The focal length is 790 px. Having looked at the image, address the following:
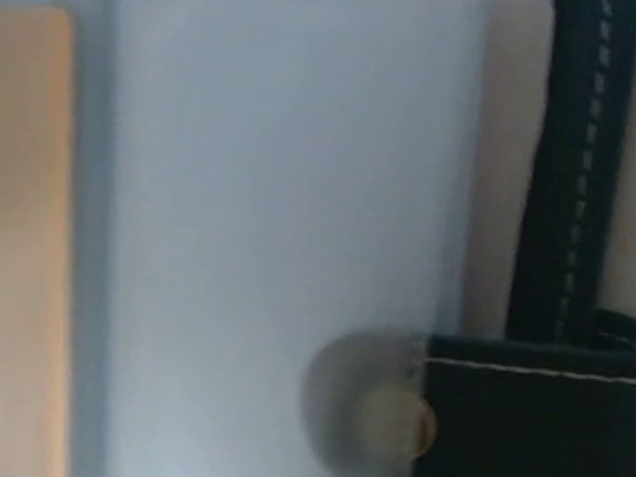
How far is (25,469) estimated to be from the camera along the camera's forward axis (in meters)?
0.14

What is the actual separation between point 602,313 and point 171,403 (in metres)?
0.06

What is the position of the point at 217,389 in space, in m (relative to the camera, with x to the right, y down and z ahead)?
(-0.014, 0.021, 0.110)

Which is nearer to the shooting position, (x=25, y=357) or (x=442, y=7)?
(x=442, y=7)

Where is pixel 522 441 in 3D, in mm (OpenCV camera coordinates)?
(23, 23, 88)

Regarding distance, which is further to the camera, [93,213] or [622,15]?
[93,213]

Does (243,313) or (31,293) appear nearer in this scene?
(243,313)

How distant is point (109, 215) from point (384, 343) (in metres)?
0.05

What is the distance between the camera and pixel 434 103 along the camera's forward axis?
0.09 meters

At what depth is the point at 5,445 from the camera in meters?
0.14

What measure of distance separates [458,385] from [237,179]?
3.9cm

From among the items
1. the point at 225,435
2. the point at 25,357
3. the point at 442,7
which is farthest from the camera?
the point at 25,357

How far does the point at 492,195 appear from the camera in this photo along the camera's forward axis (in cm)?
9.7

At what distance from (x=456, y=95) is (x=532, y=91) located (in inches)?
0.49

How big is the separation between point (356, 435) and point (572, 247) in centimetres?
3.5

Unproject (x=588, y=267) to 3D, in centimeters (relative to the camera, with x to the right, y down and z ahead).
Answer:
(3.2, 0.4, 9.4)

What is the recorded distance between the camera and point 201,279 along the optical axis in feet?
0.36

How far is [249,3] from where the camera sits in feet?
0.33

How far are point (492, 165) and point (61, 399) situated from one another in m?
0.08

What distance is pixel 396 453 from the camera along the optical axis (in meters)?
0.09

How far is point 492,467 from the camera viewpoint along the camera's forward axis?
9.0 cm

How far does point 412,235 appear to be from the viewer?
9.2 centimetres

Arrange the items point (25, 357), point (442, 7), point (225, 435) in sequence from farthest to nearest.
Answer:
1. point (25, 357)
2. point (225, 435)
3. point (442, 7)
